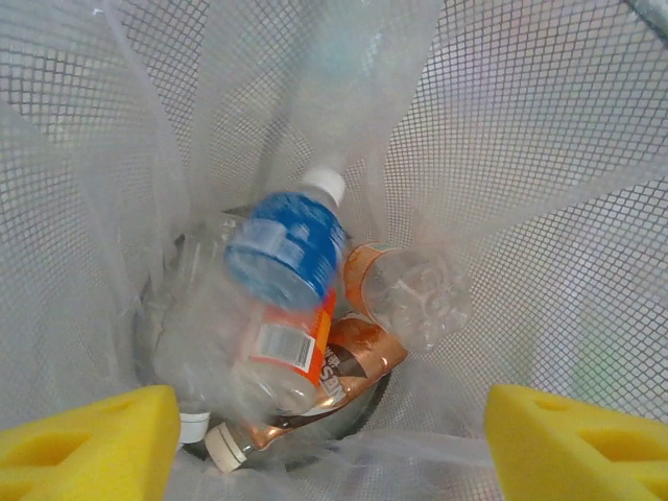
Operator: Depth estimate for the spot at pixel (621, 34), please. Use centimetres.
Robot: 15 cm from the camera.
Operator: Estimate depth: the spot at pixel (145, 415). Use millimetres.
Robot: Looks like 78 mm.
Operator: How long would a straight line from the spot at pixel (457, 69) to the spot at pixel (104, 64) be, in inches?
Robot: I get 6 in.
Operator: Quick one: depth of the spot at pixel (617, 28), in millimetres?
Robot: The camera is 145 mm from the spot at pixel (617, 28).
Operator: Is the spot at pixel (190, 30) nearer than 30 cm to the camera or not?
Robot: yes
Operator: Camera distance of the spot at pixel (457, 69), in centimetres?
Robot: Depth: 19 cm.
